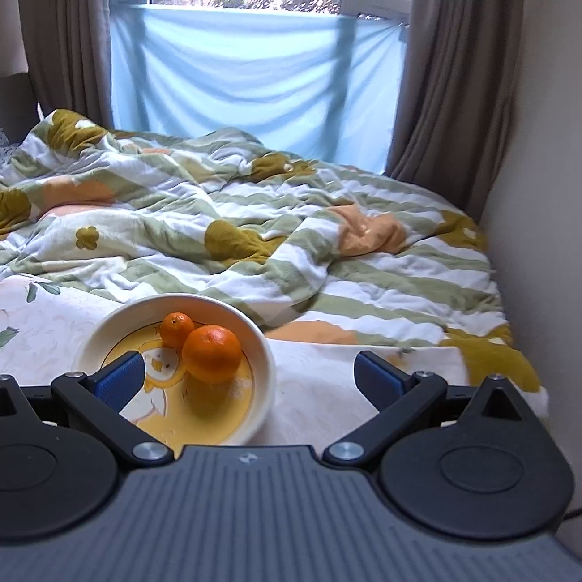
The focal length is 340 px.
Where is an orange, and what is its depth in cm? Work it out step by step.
Pixel: (211, 350)
Edges: (184, 342), (238, 364)
Size in the image = √((238 − 184)² + (364 − 342)²) = 58 px
Real size ≈ 5.5 cm
Depth = focal length × real size ÷ size in the image = 340 × 5.5 ÷ 58 = 32.2 cm
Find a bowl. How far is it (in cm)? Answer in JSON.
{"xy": [139, 316], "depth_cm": 35.2}
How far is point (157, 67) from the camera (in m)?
1.268
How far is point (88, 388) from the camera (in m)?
0.088
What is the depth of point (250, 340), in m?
0.330
